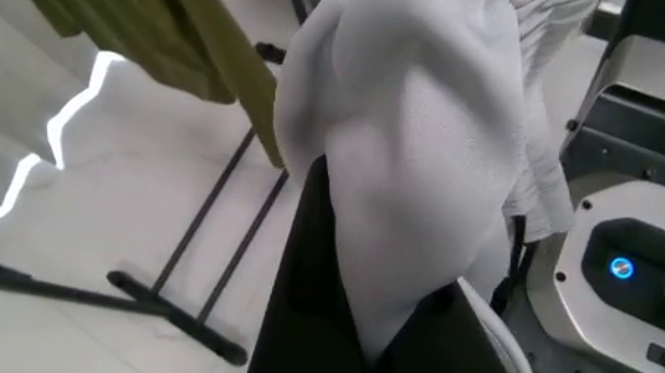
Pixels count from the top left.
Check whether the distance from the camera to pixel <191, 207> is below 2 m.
Yes

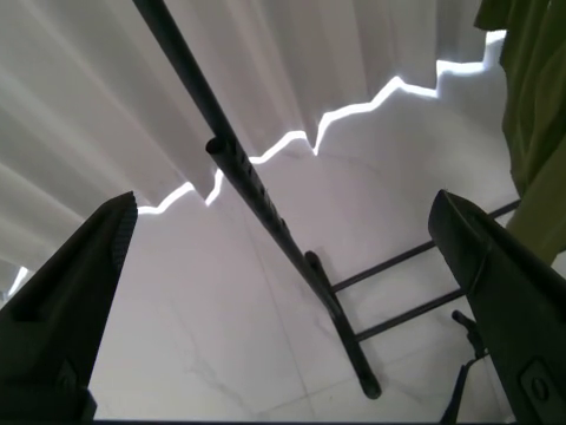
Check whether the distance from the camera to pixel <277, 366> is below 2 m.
Yes

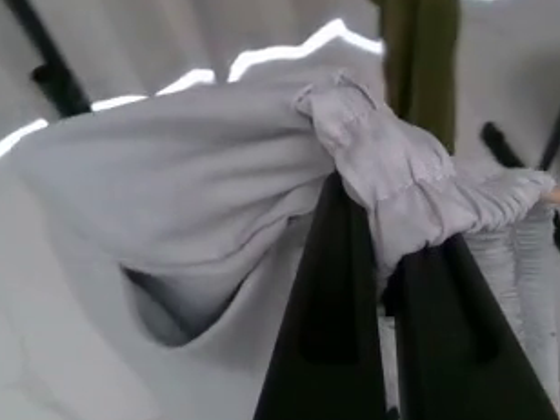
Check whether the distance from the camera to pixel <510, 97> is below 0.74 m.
No

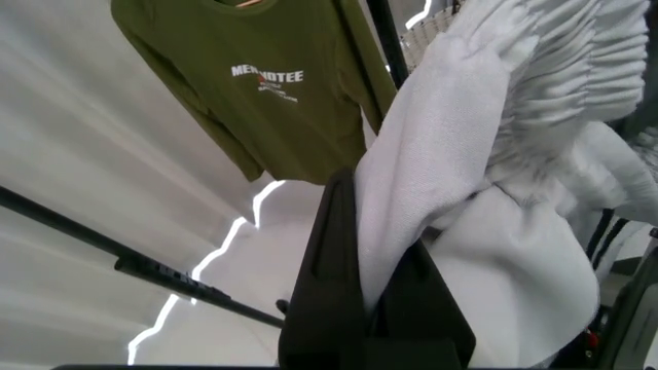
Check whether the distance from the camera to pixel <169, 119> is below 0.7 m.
No

